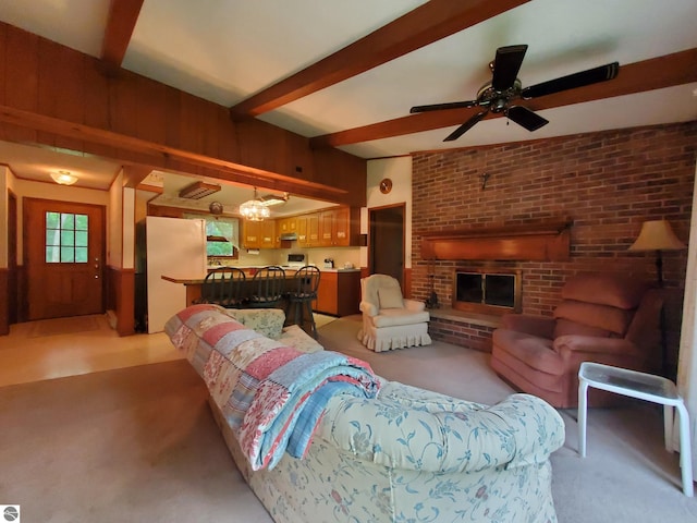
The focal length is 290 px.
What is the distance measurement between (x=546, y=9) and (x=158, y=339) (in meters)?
5.16

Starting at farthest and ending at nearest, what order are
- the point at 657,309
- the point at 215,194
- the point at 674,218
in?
the point at 215,194 > the point at 674,218 > the point at 657,309

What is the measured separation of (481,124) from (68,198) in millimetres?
6904

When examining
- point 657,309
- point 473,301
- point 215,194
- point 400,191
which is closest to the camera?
point 657,309

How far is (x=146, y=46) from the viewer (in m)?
2.24

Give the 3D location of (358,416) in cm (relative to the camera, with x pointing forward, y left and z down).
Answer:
(83, -3, 44)

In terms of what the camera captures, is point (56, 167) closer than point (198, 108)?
No

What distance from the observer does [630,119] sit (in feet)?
9.06

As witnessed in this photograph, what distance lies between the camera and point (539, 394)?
7.63 feet

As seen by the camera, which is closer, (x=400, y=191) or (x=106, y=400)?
(x=106, y=400)

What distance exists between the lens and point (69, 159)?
397cm

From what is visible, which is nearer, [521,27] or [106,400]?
[521,27]

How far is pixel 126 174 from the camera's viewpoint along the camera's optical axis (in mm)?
3879

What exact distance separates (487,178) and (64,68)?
4.39 meters

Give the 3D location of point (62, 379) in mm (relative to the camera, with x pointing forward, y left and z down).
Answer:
(2727, 2660, 1100)

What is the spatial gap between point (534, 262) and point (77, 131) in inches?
190

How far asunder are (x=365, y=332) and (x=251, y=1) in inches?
135

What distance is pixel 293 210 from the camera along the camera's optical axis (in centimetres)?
703

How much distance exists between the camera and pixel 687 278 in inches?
67.9

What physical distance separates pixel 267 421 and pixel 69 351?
413cm

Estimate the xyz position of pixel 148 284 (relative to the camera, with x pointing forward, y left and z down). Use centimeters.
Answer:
(434, 296, 35)

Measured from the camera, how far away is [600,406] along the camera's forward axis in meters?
2.32

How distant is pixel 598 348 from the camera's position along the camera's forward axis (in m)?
2.21
